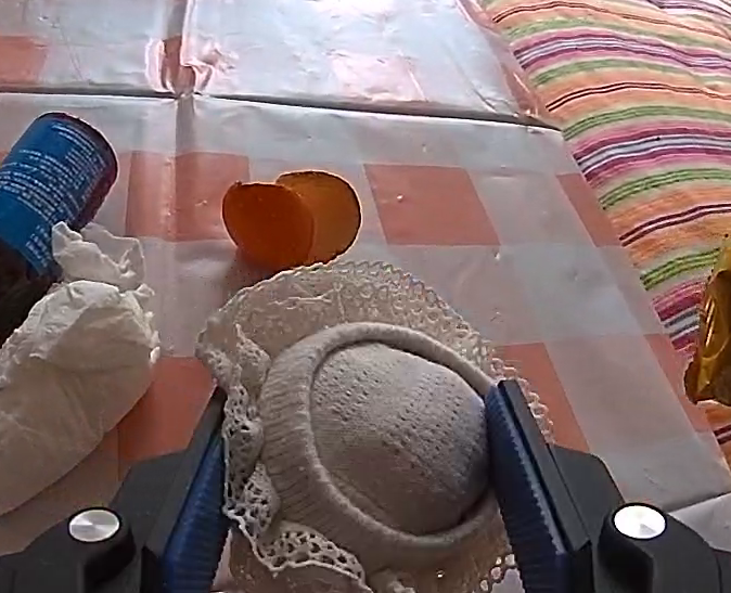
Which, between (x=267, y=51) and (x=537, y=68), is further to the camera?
(x=537, y=68)

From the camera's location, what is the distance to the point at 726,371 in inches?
6.54

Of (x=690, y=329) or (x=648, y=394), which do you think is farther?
(x=690, y=329)

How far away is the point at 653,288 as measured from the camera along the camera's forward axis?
1.162 feet

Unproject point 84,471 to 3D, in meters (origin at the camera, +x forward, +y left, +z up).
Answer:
(0.194, 0.089, -0.057)

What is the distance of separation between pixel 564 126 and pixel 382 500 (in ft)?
1.310

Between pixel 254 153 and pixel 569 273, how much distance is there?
162 millimetres

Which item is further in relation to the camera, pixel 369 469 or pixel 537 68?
pixel 537 68

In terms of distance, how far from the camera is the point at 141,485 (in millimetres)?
90

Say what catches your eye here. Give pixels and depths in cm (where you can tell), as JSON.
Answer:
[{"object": "orange peel", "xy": [286, 217], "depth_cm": 24.4}, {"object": "blue label", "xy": [15, 233], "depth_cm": 19.8}, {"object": "white lace-trimmed knitted cap", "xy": [379, 448]}, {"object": "checked table", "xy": [107, 2], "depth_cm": 37.6}, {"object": "crumpled white tissue", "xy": [64, 372], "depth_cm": 18.2}]

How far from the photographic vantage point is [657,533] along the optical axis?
2.91 inches

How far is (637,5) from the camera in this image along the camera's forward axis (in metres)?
0.596

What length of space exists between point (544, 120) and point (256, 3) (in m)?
0.206

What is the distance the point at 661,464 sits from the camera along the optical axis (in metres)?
0.246

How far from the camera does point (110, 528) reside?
0.249 feet

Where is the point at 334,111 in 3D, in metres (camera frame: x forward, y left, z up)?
(0.350, 0.017, 0.100)

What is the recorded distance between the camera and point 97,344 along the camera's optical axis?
18.7 centimetres

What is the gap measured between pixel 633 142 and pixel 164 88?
0.999ft
